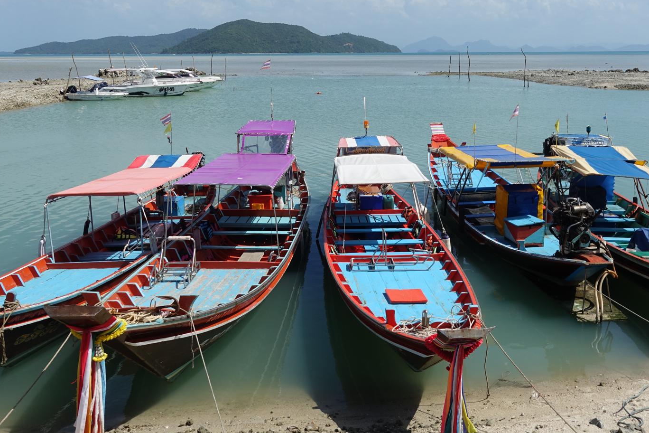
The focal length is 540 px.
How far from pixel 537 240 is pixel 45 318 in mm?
11102

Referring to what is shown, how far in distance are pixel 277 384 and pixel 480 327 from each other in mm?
4119

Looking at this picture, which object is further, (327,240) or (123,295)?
(327,240)

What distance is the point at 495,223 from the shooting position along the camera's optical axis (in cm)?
1531

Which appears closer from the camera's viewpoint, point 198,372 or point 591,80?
point 198,372

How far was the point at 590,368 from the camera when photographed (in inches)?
411

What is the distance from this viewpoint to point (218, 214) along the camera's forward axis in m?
16.4

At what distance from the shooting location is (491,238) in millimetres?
14351

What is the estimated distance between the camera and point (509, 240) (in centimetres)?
1419

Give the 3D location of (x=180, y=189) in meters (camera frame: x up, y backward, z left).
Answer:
(0.88, -17.60, 4.61)

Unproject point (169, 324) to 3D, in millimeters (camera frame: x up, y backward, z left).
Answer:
(-1761, -9116, 2524)

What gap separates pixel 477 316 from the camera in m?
9.38

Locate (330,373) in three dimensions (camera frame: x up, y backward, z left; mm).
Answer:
(-3065, -10688, -144)

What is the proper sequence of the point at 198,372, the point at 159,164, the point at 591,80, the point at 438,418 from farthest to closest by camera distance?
the point at 591,80 > the point at 159,164 > the point at 198,372 > the point at 438,418

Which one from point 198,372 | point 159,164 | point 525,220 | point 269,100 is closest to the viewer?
point 198,372

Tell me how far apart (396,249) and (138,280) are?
6.06 m

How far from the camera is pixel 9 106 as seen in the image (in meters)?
51.0

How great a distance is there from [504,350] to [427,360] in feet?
8.44

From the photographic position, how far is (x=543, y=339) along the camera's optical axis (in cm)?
1156

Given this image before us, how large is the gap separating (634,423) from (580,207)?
5205 mm

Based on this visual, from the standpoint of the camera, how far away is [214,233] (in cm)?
1444

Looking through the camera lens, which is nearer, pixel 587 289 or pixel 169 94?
pixel 587 289

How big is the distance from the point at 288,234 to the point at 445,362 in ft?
19.4
